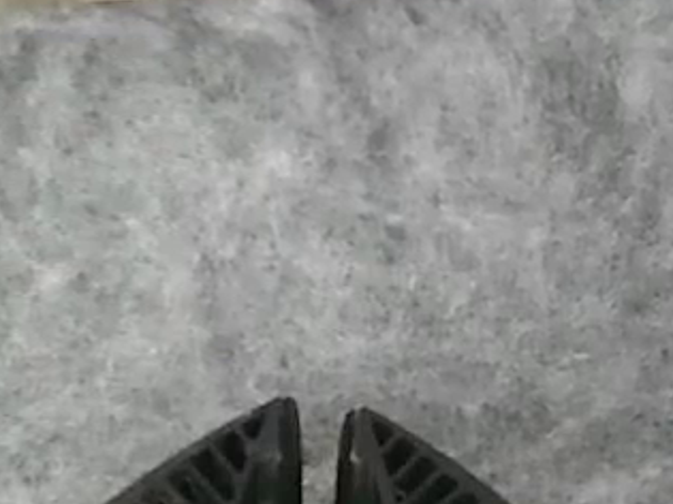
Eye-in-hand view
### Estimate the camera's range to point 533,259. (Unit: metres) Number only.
0.138

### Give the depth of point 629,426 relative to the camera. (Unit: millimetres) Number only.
138

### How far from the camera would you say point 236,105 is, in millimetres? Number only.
140

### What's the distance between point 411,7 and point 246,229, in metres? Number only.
0.040

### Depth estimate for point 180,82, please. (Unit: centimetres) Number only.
14.0

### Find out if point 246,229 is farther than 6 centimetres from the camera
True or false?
True.

